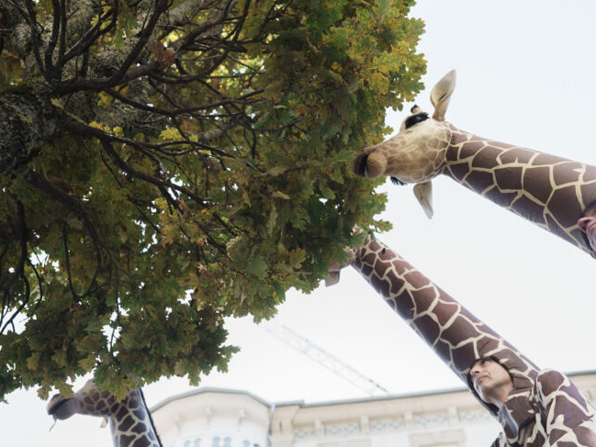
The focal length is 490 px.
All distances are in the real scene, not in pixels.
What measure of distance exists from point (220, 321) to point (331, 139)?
103 inches

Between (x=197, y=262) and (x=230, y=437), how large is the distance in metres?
10.5

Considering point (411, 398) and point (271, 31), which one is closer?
point (271, 31)

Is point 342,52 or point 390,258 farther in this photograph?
point 390,258

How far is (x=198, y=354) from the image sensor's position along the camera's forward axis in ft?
17.2

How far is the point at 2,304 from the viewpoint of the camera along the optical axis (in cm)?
549

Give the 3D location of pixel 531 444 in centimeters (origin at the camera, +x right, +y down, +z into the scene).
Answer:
(178, 169, 378)

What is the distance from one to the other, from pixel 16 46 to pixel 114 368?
3.20m

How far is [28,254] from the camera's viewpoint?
5680 mm

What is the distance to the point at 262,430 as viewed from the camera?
13.7 meters

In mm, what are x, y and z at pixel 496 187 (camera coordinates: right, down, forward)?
(1686, -304, 4208)

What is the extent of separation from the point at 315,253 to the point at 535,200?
6.11 feet

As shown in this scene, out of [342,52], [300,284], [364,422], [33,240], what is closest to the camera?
[342,52]

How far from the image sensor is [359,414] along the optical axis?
13529 mm

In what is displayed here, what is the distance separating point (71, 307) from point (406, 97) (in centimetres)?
387

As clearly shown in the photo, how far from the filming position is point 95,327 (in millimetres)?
4729

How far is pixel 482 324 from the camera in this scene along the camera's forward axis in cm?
495

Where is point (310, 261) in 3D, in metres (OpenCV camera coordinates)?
(0.12, 0.35, 4.53)

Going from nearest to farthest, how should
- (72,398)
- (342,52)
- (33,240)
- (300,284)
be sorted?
1. (342,52)
2. (300,284)
3. (33,240)
4. (72,398)

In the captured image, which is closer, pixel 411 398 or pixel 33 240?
pixel 33 240

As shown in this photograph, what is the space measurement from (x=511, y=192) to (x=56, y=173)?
4.53m

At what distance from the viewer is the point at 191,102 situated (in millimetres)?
7793

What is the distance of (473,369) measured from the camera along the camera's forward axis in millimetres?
4503
